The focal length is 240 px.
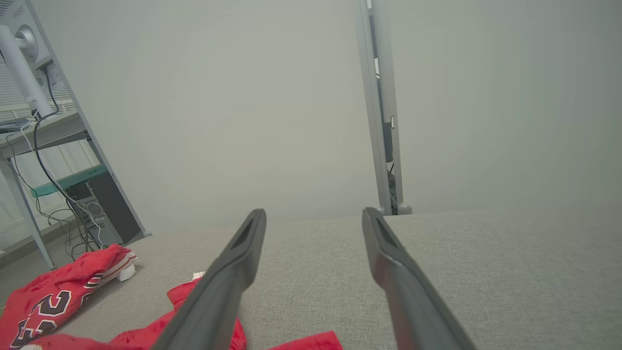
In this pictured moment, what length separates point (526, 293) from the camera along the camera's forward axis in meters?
0.22

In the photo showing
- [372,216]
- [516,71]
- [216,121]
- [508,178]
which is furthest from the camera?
[216,121]

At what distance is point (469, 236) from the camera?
1.058ft

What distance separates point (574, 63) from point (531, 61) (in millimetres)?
86

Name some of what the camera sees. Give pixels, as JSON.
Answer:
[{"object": "shorts", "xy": [181, 296]}]

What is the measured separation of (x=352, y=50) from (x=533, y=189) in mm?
578

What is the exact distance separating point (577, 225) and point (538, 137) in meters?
0.36

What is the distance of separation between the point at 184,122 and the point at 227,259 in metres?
0.79

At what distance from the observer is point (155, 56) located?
2.196 feet

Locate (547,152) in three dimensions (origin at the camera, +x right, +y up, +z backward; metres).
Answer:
(0.569, 0.103, -0.553)

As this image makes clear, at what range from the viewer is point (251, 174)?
760 mm

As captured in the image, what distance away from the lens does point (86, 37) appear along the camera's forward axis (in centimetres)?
68.9

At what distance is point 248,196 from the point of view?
79.7 centimetres

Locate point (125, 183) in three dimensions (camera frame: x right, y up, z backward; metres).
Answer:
(-0.704, 0.043, -0.894)

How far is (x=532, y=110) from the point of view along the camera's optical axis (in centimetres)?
52.7

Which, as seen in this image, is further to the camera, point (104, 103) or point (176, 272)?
point (104, 103)

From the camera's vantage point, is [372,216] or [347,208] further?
[347,208]

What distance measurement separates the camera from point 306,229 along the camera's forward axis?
1.465 ft
